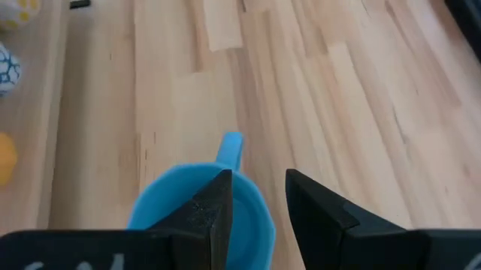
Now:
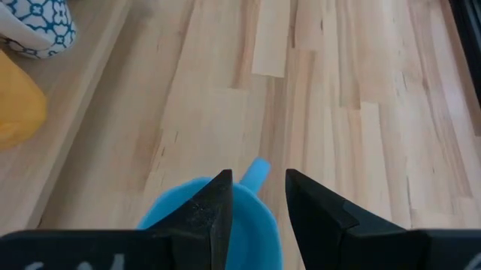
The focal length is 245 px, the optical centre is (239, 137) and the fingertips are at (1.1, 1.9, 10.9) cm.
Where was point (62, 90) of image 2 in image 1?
[25, 126]
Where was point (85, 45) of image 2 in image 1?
[34, 74]
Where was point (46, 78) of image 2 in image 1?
[5, 120]
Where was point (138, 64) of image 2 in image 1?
[96, 78]
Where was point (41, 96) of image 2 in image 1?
[7, 140]
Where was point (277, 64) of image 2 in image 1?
[233, 34]
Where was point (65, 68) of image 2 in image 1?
[20, 104]
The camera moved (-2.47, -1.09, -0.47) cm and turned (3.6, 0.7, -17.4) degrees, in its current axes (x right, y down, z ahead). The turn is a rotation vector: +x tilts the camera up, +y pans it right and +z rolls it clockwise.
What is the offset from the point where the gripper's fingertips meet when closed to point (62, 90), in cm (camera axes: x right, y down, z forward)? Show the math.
Same point in image 1: (25, 126)
Lens distortion: small
Without the rotation = (25, 126) rotated by (-3.6, -0.7, 17.4) degrees = (33, 77)
Disparity in x = 33 - 62 = -29 px
Pixels from centre = 33 - 239 = -206 px
Depth = (focal length × move right - pixels from centre × move ahead) / disparity = (245 × (-2.47) - (-206) × (-0.47)) / (-29) = (-605.15 - 96.82) / (-29) = -701.97 / (-29) = 24.2 cm
Right of the camera ≈ -17.8 cm
Down from the camera ≈ -4.7 cm
Offset = (right, down, depth) - fingertips = (-17.8, -4.7, 24.2) - (1.1, 1.9, 10.9) = (-18.9, -6.6, 13.3) cm
Would closing now pinch that exact spot? no
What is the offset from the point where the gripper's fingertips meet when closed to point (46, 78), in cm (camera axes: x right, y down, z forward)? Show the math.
Same point in image 1: (5, 120)
Lens distortion: small
Without the rotation = (5, 120) rotated by (-3.6, -0.7, 17.4) degrees = (16, 65)
Disparity in x = 16 - 46 = -30 px
Pixels from centre = 16 - 239 = -223 px
Depth = (focal length × move right - pixels from centre × move ahead) / disparity = (245 × (-2.47) - (-223) × (-0.47)) / (-30) = (-605.15 - 104.81) / (-30) = -709.96 / (-30) = 23.7 cm
Right of the camera ≈ -18.9 cm
Down from the camera ≈ -5.8 cm
Offset = (right, down, depth) - fingertips = (-18.9, -5.8, 23.7) - (1.1, 1.9, 10.9) = (-20.0, -7.7, 12.8) cm
Would closing now pinch that exact spot? no
